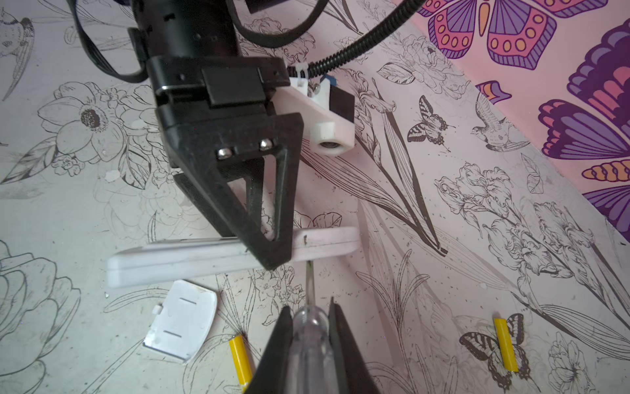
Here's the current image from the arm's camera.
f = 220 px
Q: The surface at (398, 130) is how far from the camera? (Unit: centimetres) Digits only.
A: 31.1
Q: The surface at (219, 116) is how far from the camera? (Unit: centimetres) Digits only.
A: 10.1
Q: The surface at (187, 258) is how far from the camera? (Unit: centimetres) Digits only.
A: 10.8
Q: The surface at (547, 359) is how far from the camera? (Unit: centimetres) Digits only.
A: 23.7
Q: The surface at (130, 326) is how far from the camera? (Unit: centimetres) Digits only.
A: 17.2
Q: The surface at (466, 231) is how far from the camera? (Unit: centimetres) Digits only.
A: 27.4
